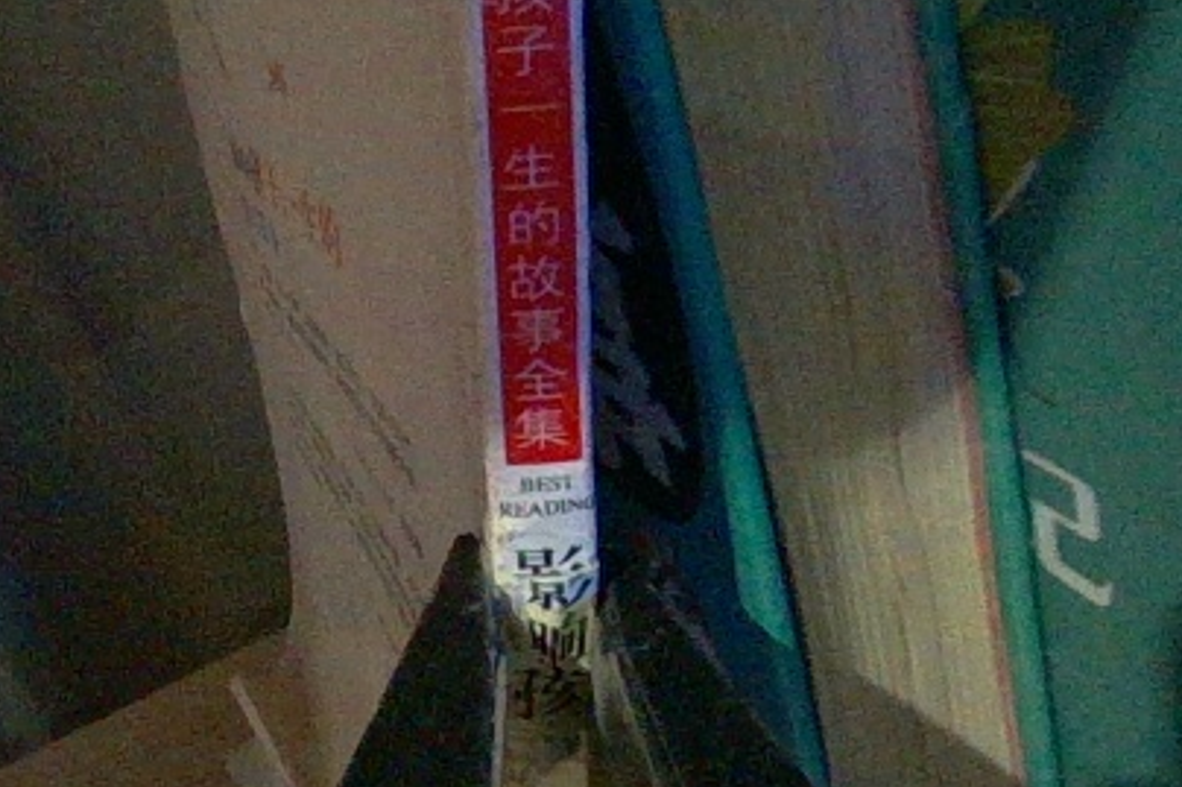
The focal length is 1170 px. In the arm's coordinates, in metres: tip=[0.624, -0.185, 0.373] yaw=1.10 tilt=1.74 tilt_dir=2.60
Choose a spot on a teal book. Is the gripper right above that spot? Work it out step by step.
Teal book: pixel (1168, 352)
Where the gripper would land: (537, 581)
Gap right in the picture ≈ 0.052 m
Gap up in the picture ≈ -0.007 m, ignoring height (the point only appears above the landing spot because of the viewpoint)
Picture right, in the arm's axes = (cos(yaw), sin(yaw)) = (cos(1.10), sin(1.10)) = (0.454, 0.891)
Picture up, in the arm's axes = (-sin(yaw), cos(yaw)) = (-0.891, 0.454)
Move = gap right * picture right + gap up * picture up = 0.052 * (0.454, 0.891) + (-0.007) * (-0.891, 0.454) = (0.030, 0.043) m
New position = tip + move = (0.624, -0.185) + (0.030, 0.043) = (0.654, -0.142) m
Distance to move = sqrt(0.030^2 + 0.043^2) = 0.052 m
Lined up (within 0.02 m)? 0.052 >= 0.02, so no
